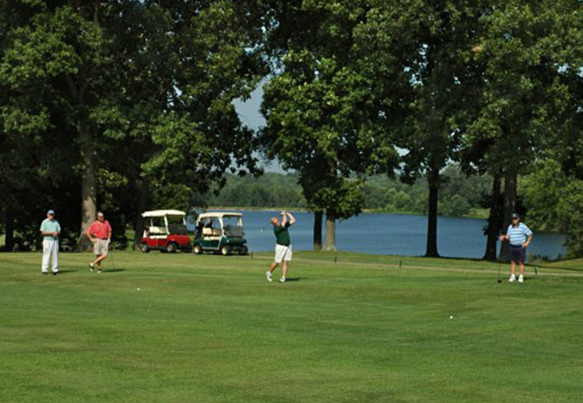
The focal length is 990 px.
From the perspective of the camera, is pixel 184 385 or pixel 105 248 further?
pixel 105 248

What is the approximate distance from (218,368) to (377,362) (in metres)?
2.63

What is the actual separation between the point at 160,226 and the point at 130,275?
2865 centimetres

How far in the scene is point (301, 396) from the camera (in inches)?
509

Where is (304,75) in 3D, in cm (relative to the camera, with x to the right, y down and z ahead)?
(77, -748, 5894)

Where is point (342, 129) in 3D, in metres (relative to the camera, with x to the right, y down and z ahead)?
(2.89, -4.05, 55.91)

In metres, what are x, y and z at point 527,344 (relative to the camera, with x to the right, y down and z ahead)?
(4.41, 2.67, 18.56)

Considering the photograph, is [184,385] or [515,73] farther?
[515,73]

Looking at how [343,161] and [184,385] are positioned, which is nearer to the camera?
[184,385]

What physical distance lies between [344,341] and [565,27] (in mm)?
37669

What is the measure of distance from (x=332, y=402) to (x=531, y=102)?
42.3 metres

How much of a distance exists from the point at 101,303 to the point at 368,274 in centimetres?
1367

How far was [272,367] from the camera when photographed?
50.1ft

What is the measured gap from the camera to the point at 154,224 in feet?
207

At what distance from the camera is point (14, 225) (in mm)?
71250

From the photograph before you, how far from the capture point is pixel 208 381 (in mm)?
13922

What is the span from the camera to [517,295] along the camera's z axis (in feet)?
89.4

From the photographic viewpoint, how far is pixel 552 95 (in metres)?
51.8

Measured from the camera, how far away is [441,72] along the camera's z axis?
53.8m

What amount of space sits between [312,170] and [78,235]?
72.7 ft

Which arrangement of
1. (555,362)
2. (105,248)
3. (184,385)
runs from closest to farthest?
(184,385) < (555,362) < (105,248)

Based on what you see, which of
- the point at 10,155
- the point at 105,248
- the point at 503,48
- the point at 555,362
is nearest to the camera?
the point at 555,362

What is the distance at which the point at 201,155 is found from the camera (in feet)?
198
